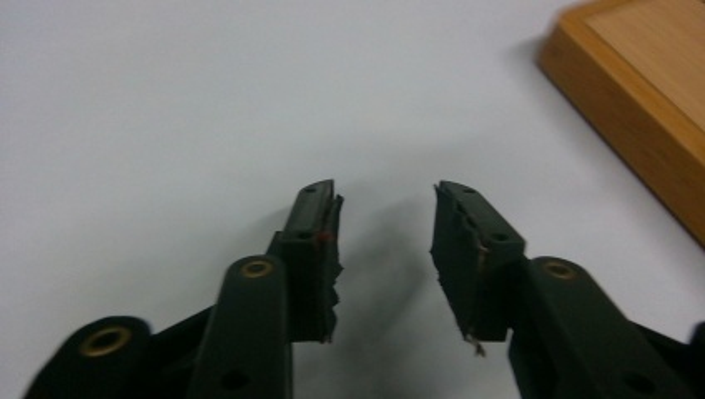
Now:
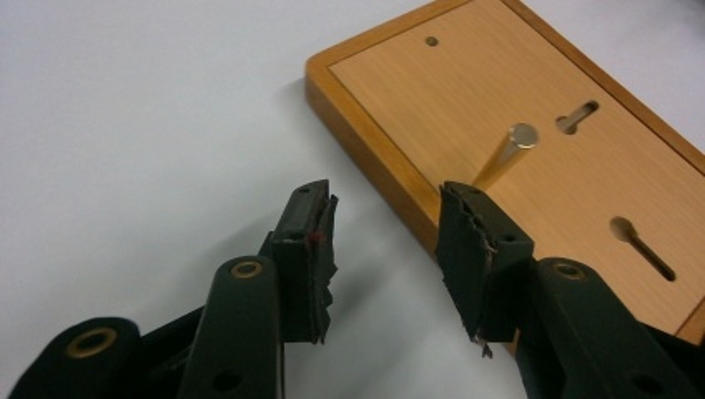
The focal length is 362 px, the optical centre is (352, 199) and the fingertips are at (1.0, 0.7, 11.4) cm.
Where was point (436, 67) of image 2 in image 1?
out of view
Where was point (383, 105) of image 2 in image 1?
[654, 64]
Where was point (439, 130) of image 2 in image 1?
out of view
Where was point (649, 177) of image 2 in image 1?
out of view
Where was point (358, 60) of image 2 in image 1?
[617, 15]
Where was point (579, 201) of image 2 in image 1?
out of view
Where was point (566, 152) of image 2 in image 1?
out of view
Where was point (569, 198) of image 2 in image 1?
out of view
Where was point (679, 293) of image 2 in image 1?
out of view
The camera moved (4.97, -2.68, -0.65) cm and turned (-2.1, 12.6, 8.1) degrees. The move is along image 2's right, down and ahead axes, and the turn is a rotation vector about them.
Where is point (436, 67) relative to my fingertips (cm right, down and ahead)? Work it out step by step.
Same point in image 1: out of view, so can't triangulate
Depth ≈ 16.4 cm
Right of the camera = (x - centre x) * depth / focal length = (436 - 352) * 16.4 / 362 = 3.8 cm
Down from the camera = (y - centre y) * depth / focal length = (67 - 199) * 16.4 / 362 = -6.0 cm
Offset = (right, down, depth) - fingertips = (3.8, -6.0, 16.4) - (1.0, 0.7, 11.4) = (2.8, -6.7, 5.0) cm
Would closing now pinch that exact spot? no
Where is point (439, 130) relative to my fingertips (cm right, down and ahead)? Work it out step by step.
Same point in image 1: out of view, so can't triangulate
Depth ≈ 15.0 cm
Right of the camera = (x - centre x) * depth / focal length = (439 - 352) * 15.0 / 362 = 3.6 cm
Down from the camera = (y - centre y) * depth / focal length = (130 - 199) * 15.0 / 362 = -2.9 cm
Offset = (right, down, depth) - fingertips = (3.6, -2.9, 15.0) - (1.0, 0.7, 11.4) = (2.6, -3.6, 3.6) cm
Would closing now pinch that exact spot? no
